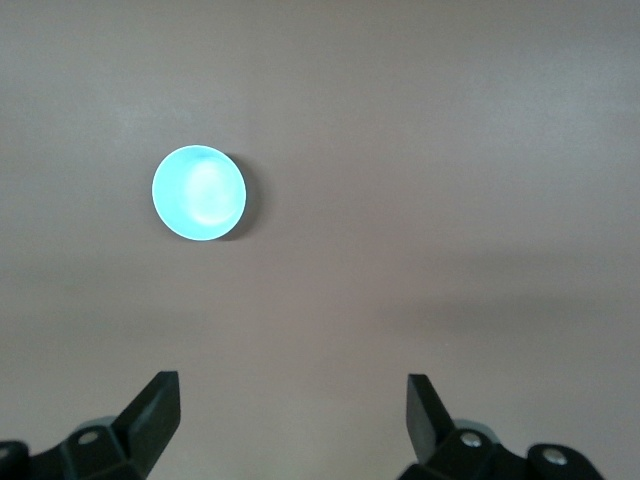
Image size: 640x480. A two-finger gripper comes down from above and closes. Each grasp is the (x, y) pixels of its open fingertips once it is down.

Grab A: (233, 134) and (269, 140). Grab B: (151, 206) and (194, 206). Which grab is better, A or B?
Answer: B

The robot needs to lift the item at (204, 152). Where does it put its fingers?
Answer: [[195, 139], [200, 165]]

